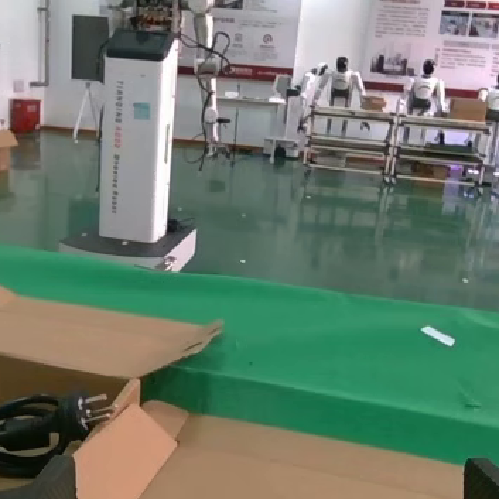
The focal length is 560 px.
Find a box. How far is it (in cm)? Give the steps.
Location: (465, 109)
Endpoints: (450, 107), (485, 111)
Apparent span = √((485 - 450)² + (111 - 107)²) = 35 px
True span ≈ 34.2 cm
Distance = focal length · true span / apparent span = 560 · 34.2 / 35 = 547.2 cm
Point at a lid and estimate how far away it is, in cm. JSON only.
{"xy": [72, 337], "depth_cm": 56.8}
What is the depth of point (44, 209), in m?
4.096
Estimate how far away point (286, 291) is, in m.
0.775
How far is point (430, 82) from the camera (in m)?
5.725
